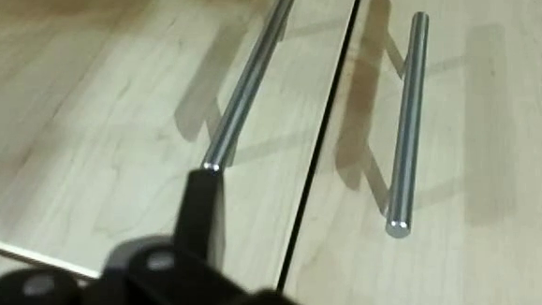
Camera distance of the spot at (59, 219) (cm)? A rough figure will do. That's 31 cm.
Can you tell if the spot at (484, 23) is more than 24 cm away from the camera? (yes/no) Yes.
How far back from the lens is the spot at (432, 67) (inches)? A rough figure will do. Depth: 19 in.
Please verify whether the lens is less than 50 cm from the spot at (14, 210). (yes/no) Yes.
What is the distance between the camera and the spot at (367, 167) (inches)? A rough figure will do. The depth is 15 in.
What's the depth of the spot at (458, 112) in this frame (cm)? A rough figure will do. Close to 44 cm.
